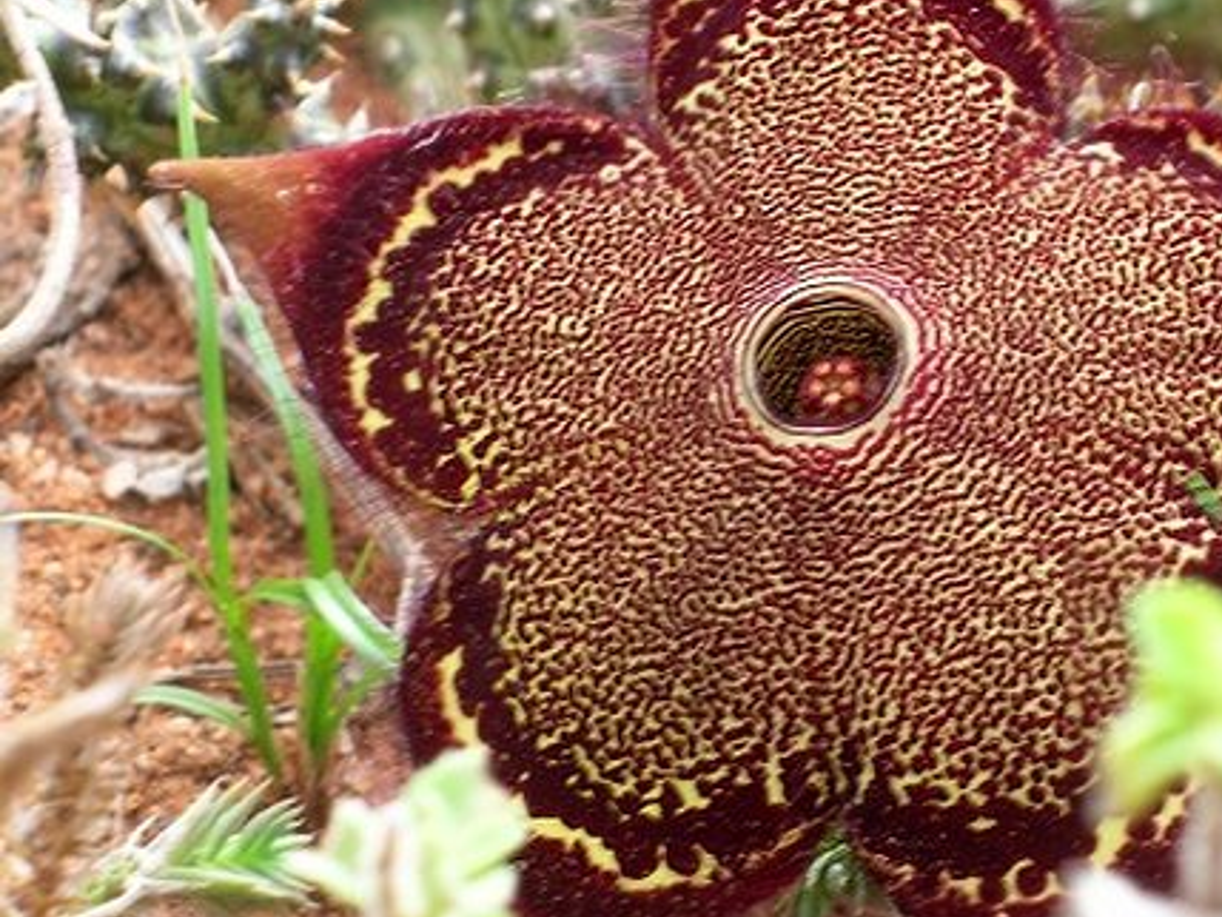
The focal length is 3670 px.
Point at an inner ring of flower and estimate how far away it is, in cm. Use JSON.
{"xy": [827, 360], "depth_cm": 36.8}
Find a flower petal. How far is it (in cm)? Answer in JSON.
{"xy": [457, 286], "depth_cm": 35.4}
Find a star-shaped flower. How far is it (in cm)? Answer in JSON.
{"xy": [821, 411], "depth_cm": 36.3}
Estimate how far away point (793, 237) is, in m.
0.362
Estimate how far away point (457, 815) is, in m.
0.275
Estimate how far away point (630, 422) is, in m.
0.353
